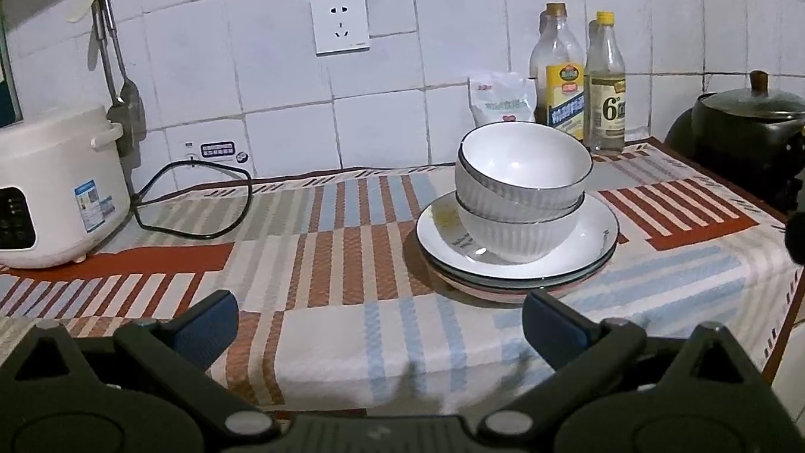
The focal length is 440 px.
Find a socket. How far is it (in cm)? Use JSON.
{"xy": [339, 18], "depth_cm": 65.8}
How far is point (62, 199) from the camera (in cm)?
49.1
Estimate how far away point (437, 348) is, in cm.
34.4
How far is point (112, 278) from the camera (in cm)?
49.1
